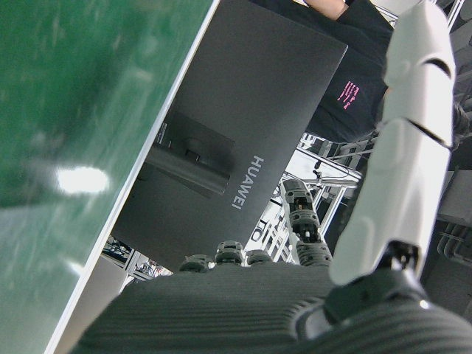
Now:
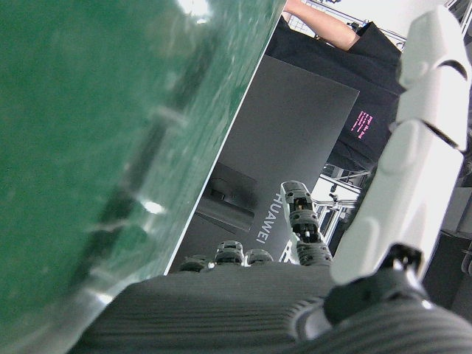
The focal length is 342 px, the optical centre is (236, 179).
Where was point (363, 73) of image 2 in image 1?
[352, 43]
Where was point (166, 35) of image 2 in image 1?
out of view
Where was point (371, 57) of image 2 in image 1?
[361, 27]
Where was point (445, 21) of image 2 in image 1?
moved
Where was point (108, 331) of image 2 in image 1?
on the gripper
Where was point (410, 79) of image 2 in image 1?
moved
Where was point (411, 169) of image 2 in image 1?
moved
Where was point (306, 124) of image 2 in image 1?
[288, 80]
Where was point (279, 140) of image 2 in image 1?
[259, 97]
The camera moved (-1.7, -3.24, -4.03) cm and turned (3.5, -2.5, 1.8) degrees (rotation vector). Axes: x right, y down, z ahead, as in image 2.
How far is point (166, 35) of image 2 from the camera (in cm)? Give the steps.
Match in image 1: out of view, so can't triangulate
Estimated depth ≈ 7.8 cm
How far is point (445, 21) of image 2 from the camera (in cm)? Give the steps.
Match in image 1: it moved, so can't triangulate
Estimated depth ≈ 8.8 cm
